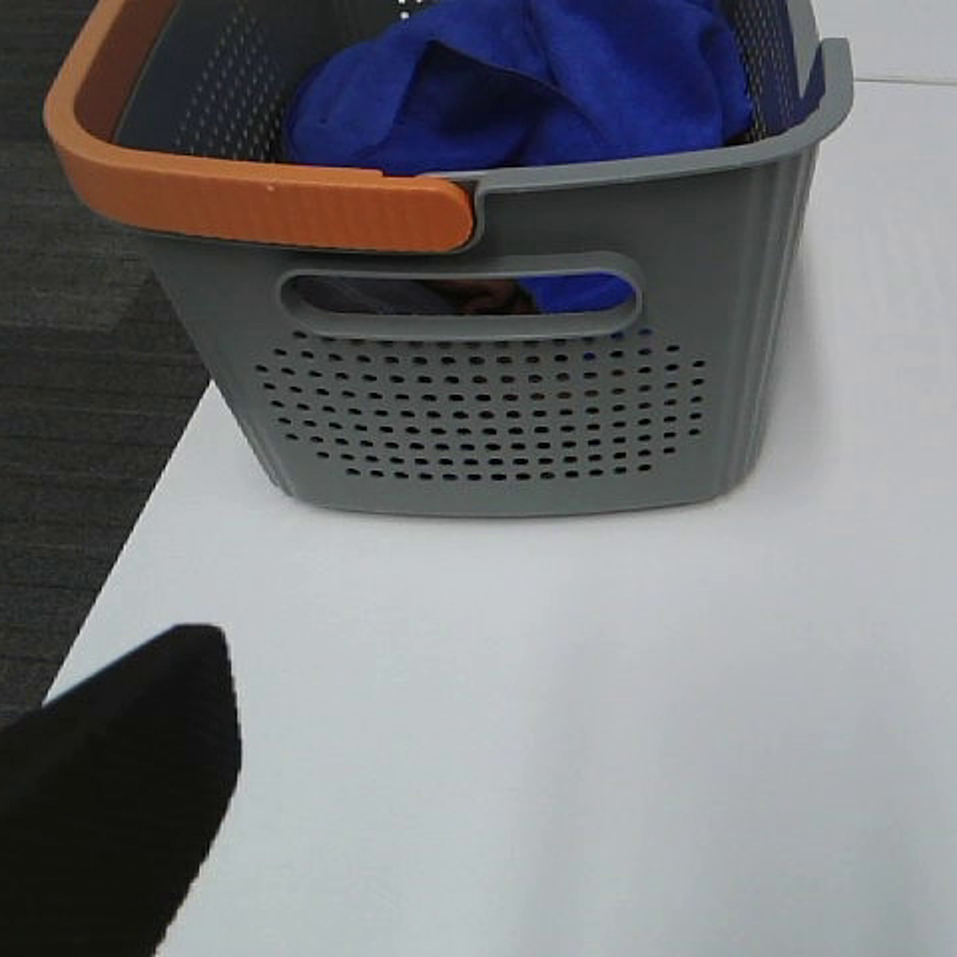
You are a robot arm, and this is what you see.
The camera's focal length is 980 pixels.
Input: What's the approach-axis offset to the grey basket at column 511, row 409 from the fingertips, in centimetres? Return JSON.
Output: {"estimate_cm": 25.7}
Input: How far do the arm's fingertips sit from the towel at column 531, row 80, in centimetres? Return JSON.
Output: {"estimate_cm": 42.9}
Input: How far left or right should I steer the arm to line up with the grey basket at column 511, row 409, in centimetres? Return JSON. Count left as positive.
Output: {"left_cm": 4.1}
